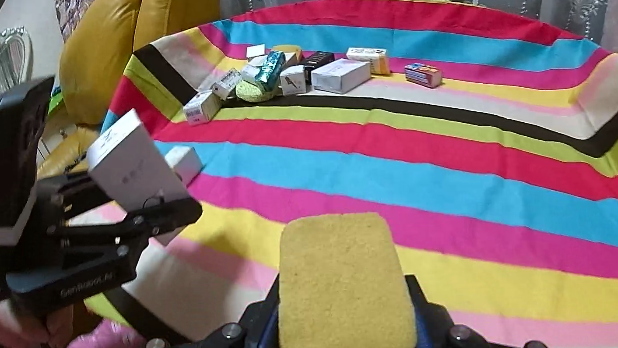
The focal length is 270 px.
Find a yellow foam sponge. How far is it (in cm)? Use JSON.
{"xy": [346, 311], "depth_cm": 8.8}
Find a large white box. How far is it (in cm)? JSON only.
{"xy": [125, 162], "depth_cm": 10.7}
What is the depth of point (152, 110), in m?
0.393
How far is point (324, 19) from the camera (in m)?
0.469
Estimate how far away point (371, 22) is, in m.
0.451
